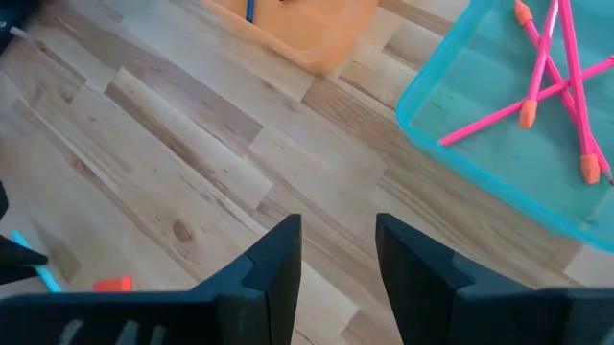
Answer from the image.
| the light green-teal bin located at x=451, y=144 L/R | Right |
| viewer distance to the light green-teal bin located at x=451, y=144 | 29.8 cm |
